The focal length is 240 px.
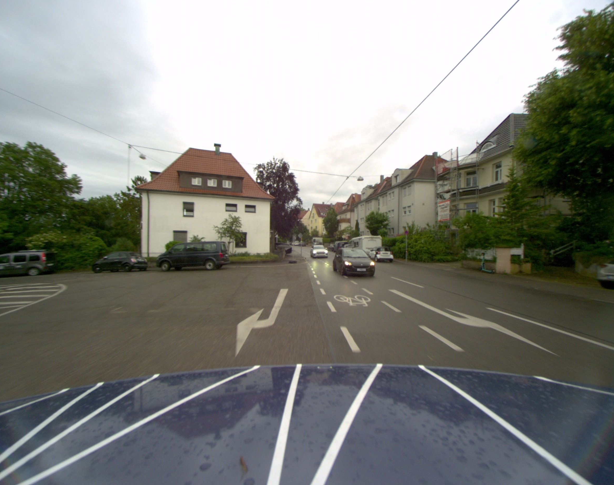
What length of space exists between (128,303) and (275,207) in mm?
23947

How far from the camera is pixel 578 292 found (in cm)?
997

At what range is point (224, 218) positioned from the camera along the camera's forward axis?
2389 cm

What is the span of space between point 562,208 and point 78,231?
147ft

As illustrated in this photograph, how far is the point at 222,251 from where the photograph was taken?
52.6 feet

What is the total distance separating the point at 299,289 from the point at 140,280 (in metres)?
9.05

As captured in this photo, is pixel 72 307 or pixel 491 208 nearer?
pixel 72 307

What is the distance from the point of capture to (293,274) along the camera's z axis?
13531mm

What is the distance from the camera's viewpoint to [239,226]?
22.2 m

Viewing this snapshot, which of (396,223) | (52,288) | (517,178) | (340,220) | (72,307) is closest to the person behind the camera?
(72,307)

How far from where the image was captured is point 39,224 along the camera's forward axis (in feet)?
71.3

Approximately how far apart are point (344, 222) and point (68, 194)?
52910 millimetres

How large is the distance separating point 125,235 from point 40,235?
7319 millimetres

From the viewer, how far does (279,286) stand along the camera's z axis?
379 inches

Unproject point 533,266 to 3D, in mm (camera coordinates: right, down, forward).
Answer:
(13580, 1431, 14768)

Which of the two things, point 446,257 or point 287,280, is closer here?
point 287,280

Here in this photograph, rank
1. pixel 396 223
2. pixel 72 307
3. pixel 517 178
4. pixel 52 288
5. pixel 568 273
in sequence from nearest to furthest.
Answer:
pixel 72 307
pixel 52 288
pixel 568 273
pixel 517 178
pixel 396 223

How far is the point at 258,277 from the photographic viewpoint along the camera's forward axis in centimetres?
1248

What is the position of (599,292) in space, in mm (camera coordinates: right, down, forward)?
(11482, 1980, 9709)

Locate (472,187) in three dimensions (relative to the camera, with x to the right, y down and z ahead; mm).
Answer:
(15459, -5179, 22890)

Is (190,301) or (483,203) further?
(483,203)

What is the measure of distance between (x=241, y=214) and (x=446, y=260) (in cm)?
1995

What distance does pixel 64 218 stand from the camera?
2392 cm
